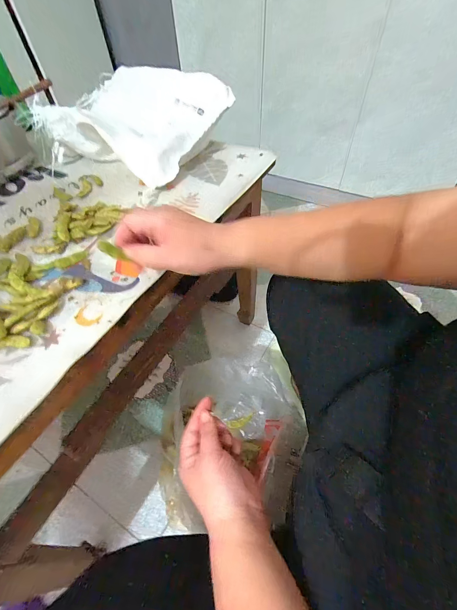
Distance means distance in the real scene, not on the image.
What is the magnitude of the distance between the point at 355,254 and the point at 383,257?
28mm

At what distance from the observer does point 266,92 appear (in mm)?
556

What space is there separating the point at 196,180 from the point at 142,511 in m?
0.682

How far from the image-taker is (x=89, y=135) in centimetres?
48.2

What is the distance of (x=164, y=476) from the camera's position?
22.89 inches

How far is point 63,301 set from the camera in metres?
0.314

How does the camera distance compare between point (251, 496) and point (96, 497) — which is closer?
point (251, 496)

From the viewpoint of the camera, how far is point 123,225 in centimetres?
26.8

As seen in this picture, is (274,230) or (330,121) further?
(330,121)

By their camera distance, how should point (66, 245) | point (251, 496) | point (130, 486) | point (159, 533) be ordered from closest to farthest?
1. point (251, 496)
2. point (66, 245)
3. point (159, 533)
4. point (130, 486)

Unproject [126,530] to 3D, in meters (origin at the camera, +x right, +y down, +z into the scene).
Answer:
(-0.216, 0.480, 0.601)

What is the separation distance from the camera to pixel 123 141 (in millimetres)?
442

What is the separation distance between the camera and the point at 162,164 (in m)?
0.455

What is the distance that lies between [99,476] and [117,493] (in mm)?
56

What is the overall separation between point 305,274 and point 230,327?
0.597 m

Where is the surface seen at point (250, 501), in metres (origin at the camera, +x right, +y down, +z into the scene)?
(0.021, 0.182, 0.261)

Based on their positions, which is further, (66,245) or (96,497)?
(96,497)

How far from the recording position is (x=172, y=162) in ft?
1.512

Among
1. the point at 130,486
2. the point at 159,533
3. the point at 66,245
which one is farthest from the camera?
the point at 130,486

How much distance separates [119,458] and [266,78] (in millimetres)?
871

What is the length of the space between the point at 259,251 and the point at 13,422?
0.265 metres

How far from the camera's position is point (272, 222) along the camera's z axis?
0.301 meters

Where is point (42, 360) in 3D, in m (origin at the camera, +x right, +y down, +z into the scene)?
(-0.179, 0.054, 0.270)
